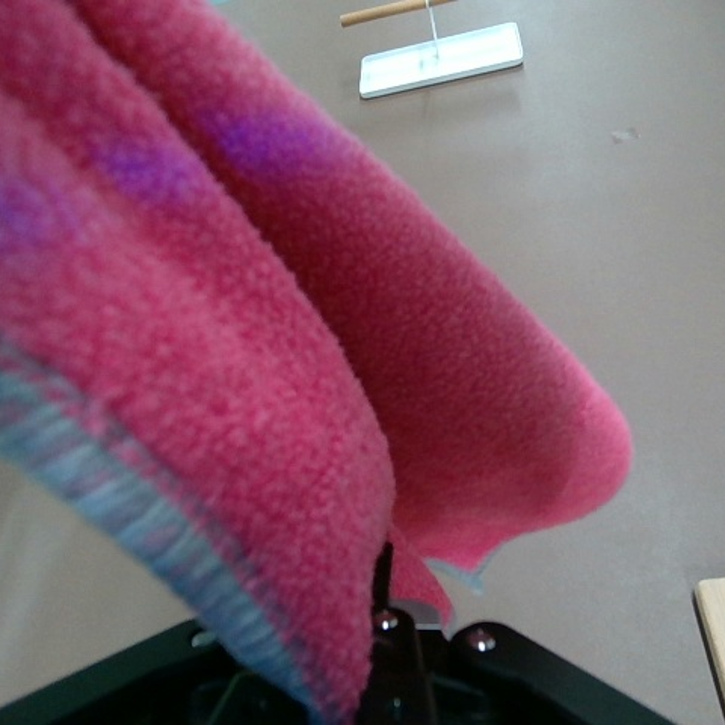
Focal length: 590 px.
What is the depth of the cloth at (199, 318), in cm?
9.2
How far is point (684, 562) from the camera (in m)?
0.411
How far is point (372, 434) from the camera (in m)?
0.116
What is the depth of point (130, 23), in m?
0.082
